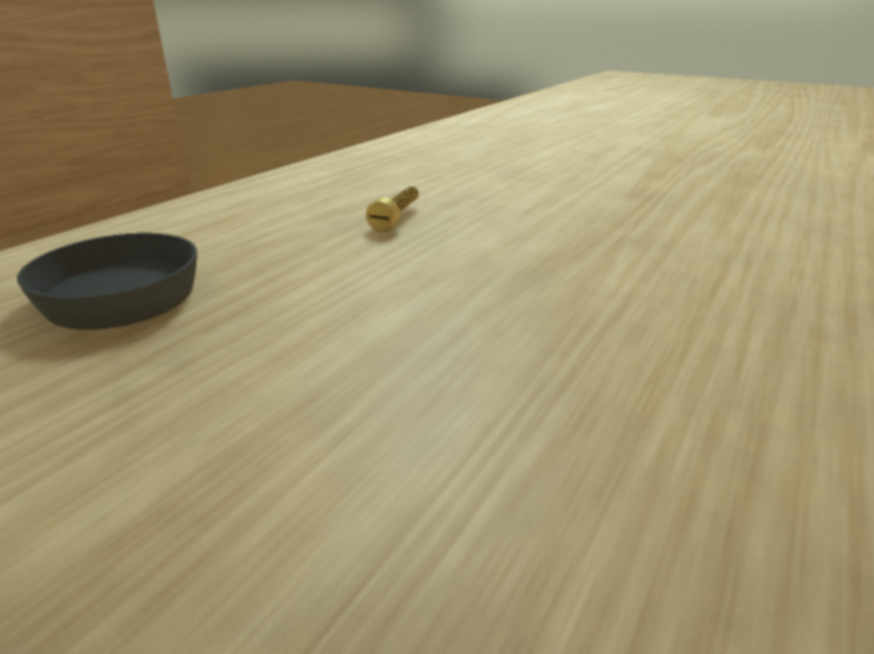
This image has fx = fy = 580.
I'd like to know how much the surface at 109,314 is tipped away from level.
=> 72°
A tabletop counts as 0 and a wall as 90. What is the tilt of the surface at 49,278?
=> 71°
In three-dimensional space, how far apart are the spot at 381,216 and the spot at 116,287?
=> 18 cm
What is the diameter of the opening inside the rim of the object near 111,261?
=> 8 cm
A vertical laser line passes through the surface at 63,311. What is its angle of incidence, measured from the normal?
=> 74°
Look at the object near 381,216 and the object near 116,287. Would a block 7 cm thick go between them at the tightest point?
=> yes
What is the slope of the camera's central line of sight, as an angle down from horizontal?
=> 30°
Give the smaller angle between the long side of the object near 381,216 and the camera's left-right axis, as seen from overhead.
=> 70°
